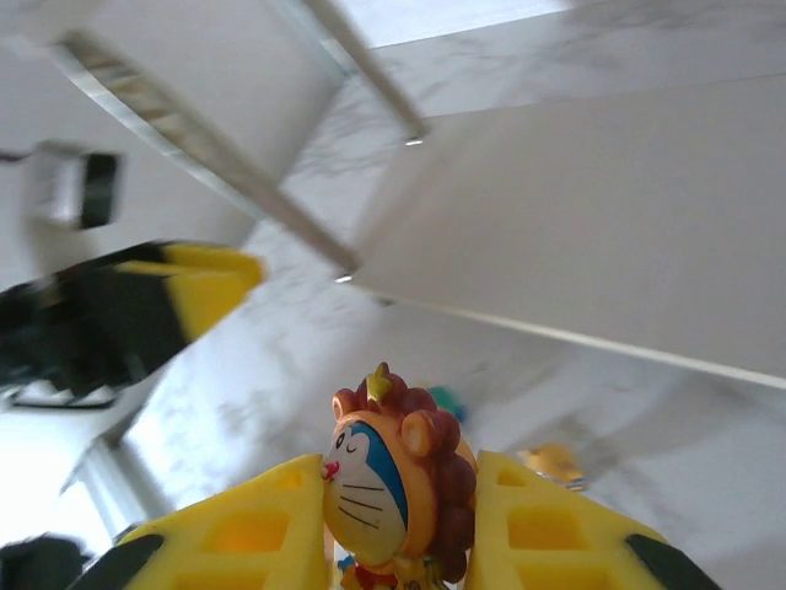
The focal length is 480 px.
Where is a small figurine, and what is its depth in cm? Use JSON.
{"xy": [399, 466], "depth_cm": 7.4}
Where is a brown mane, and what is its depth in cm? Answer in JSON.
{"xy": [455, 482], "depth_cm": 7.6}
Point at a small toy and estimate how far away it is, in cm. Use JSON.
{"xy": [553, 461], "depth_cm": 29.8}
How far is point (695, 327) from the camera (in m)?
0.263
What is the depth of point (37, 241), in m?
0.257
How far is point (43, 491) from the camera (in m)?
0.683
